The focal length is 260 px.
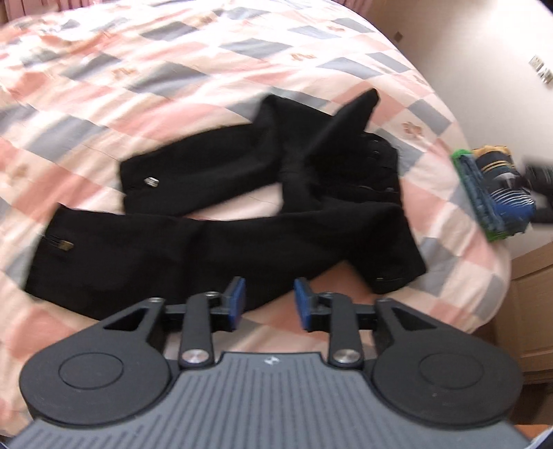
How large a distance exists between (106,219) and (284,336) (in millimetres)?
293

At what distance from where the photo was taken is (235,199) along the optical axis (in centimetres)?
36.3

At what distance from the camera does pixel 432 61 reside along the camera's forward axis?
4.879 ft

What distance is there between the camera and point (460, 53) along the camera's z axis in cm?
119.2

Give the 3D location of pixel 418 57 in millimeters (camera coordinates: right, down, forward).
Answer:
(1257, -1385, 1600)

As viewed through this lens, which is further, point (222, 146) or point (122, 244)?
point (222, 146)

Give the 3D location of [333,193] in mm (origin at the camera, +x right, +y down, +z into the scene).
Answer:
(102, -43, 415)

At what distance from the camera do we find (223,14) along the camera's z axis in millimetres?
612

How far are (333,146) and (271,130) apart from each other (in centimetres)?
11.2

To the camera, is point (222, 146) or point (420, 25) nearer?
point (222, 146)

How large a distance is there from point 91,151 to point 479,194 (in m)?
0.89

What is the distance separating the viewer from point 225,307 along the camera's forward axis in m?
0.09

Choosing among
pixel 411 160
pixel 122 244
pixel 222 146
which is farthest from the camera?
pixel 411 160

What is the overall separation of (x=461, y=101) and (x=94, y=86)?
209.6 centimetres

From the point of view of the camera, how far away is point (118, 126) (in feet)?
1.26

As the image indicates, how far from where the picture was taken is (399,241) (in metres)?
0.35

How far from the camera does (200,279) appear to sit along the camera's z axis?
0.30 m

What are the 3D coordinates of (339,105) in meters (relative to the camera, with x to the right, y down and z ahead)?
(0.146, -0.248, 0.503)

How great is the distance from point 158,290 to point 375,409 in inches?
11.91

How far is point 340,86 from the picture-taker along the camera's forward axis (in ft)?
1.70

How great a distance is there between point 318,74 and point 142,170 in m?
0.45

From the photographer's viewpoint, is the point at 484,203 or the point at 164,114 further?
the point at 484,203

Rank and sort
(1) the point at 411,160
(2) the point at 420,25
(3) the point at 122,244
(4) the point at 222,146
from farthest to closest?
(2) the point at 420,25 → (1) the point at 411,160 → (4) the point at 222,146 → (3) the point at 122,244
